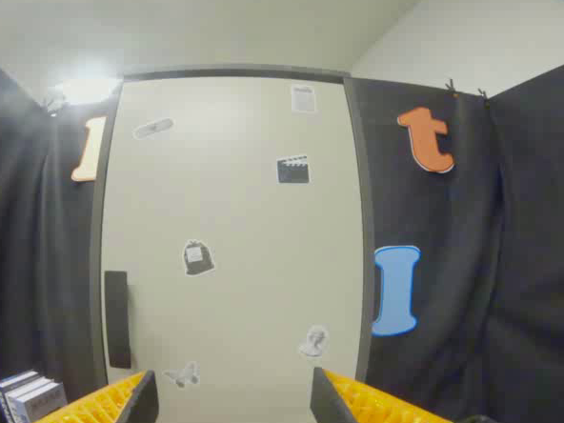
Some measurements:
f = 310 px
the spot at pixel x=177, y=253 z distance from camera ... 0.381 m
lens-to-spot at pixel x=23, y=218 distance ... 0.830 m
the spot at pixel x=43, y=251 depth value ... 0.851 m
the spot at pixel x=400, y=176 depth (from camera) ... 1.059 m
